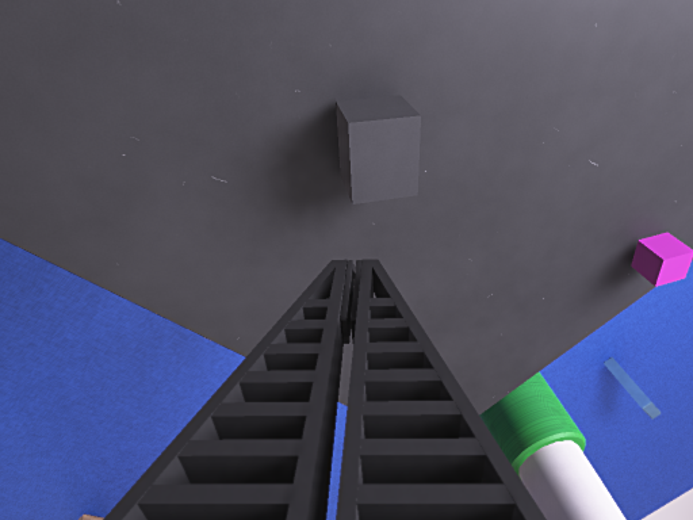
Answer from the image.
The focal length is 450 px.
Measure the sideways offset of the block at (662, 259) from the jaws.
Right 211 millimeters
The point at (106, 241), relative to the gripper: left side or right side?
Left
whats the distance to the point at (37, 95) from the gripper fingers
181 millimeters
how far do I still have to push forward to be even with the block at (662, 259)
184 millimeters
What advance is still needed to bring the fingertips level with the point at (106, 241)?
109 millimeters
